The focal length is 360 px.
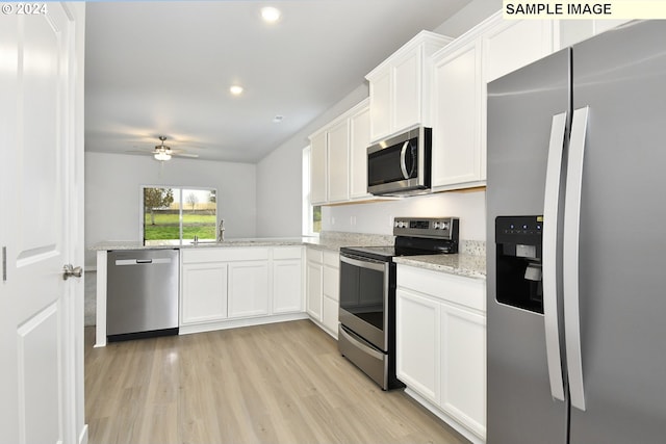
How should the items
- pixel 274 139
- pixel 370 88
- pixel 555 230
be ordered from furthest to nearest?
pixel 274 139, pixel 370 88, pixel 555 230

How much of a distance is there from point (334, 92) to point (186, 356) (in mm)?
3089

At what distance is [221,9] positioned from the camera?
97.2 inches

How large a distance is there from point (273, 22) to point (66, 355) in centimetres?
242

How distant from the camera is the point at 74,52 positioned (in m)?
1.64

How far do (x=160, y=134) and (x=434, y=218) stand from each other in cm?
524

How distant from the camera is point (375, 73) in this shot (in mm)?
2906

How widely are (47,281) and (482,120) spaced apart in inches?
85.6

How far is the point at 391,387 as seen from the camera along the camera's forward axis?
239cm

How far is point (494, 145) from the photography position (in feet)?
4.91

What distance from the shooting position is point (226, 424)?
2.01m

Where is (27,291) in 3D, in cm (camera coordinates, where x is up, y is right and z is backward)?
(-23, -100, -117)

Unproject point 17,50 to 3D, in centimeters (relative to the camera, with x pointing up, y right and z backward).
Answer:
(53, -97, -110)

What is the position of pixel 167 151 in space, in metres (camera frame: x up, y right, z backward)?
(1.21, -2.84, -6.11)

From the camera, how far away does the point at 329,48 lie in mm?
3033

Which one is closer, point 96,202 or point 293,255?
point 293,255

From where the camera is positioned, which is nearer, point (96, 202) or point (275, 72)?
point (275, 72)

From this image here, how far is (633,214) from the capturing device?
1021mm

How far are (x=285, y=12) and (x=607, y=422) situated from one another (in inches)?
110

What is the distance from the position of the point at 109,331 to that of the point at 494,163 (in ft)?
11.5

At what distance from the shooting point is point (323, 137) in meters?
4.11

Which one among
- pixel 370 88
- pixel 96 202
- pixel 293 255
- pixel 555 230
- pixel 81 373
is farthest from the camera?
pixel 96 202

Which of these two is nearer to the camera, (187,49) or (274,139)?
(187,49)
